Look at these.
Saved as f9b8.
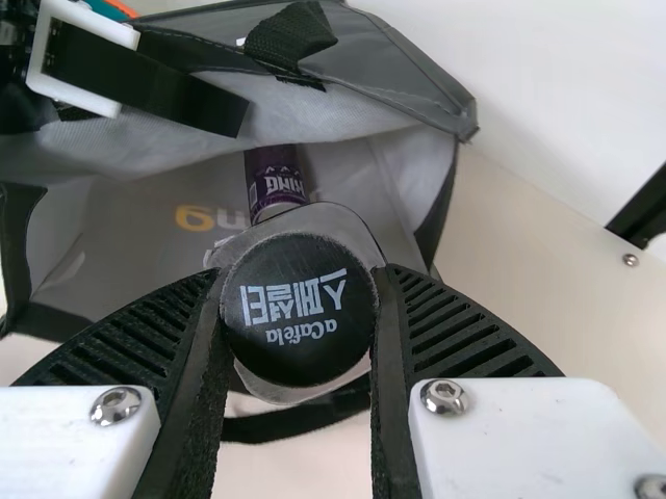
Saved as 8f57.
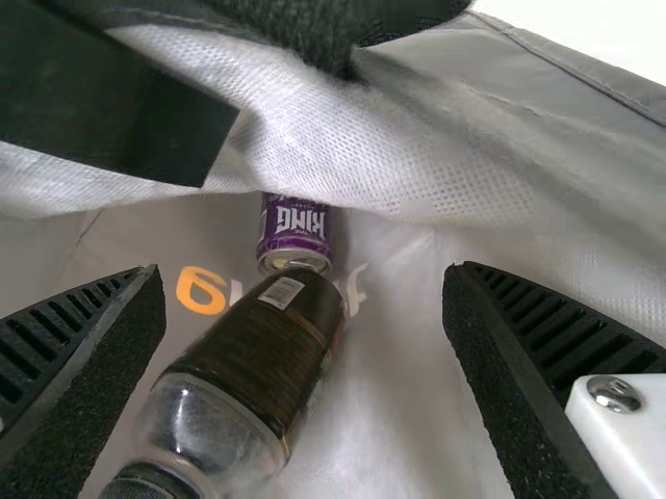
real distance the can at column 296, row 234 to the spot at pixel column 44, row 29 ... 17.6cm
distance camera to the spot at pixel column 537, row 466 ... 6.4cm
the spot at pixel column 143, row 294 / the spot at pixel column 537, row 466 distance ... 9.2cm
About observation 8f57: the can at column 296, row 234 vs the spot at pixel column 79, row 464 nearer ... the spot at pixel column 79, row 464
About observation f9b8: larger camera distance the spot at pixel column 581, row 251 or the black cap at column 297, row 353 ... the spot at pixel column 581, row 251
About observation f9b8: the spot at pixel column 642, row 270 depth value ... 39.1cm
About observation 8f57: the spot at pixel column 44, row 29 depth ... 6.8cm
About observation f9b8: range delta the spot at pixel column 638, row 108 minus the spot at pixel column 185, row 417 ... 25.1cm
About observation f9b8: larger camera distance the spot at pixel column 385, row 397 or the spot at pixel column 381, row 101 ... the spot at pixel column 381, row 101
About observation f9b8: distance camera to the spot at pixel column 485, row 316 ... 8.9cm
